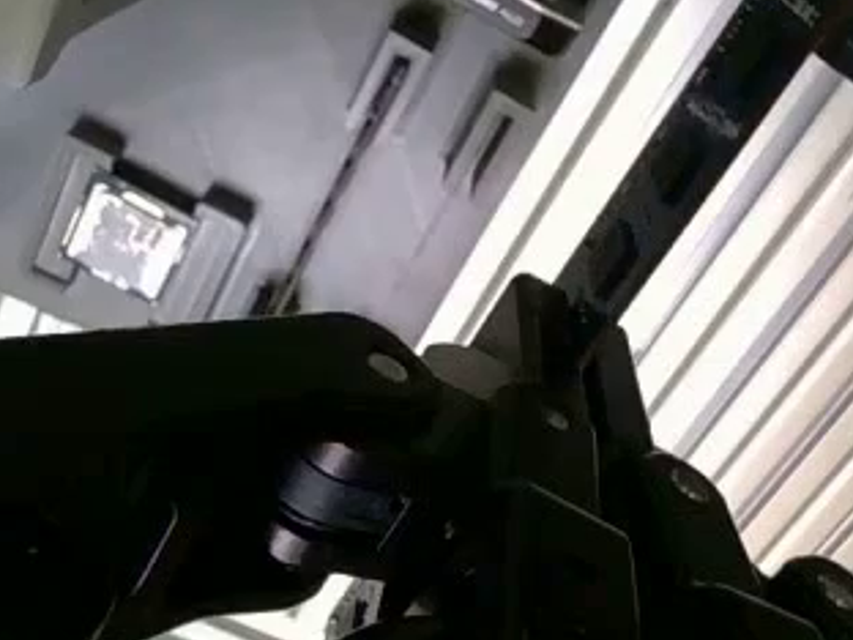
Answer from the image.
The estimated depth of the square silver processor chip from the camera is 14 inches.
